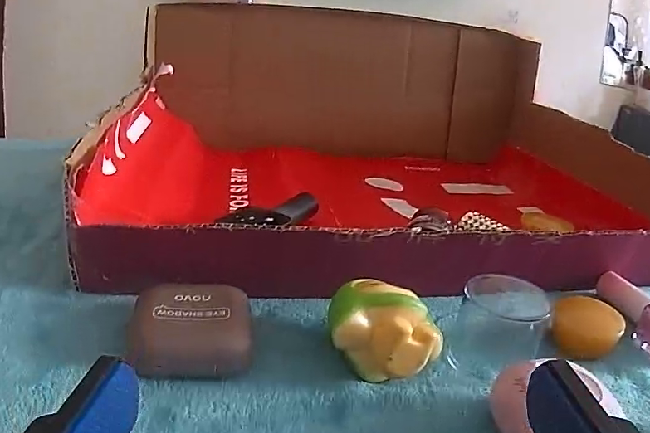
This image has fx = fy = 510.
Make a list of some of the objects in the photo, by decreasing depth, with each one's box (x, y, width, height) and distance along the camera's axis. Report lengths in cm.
clear glass cup: [445, 274, 106, 108], 18.6 cm
brown eye shadow case: [126, 285, 127, 93], 18.0 cm
gold green pig figurine: [327, 279, 116, 103], 17.7 cm

